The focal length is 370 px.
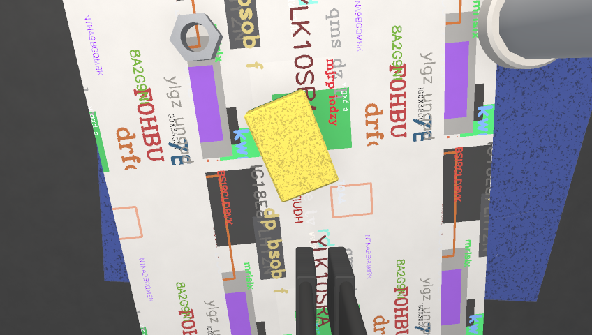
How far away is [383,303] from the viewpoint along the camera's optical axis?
16.90 inches

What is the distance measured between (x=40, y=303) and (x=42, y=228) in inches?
9.80

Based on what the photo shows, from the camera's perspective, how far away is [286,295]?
0.421 meters

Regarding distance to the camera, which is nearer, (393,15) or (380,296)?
(393,15)

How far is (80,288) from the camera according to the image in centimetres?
111.3

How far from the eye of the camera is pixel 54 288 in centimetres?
110.9

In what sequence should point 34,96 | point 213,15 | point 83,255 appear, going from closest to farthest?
point 213,15
point 34,96
point 83,255

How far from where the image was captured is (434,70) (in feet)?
1.188

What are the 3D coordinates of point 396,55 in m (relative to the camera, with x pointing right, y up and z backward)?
(0.097, 0.108, -0.357)

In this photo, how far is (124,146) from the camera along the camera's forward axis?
0.368 meters

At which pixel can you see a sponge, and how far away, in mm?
(291, 145), 340 mm

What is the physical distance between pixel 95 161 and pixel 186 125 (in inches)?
30.87

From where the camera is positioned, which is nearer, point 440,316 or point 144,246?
point 144,246

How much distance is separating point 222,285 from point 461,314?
0.924 ft

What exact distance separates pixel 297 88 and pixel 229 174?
11.1 centimetres

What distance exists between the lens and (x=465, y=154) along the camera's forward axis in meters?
0.386

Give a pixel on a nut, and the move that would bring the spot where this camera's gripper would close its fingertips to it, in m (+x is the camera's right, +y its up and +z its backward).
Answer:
(181, 35), offset (-0.111, 0.159, -0.189)

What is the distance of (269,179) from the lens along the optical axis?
1.259ft

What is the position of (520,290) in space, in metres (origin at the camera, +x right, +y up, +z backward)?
(0.263, -0.144, -0.435)
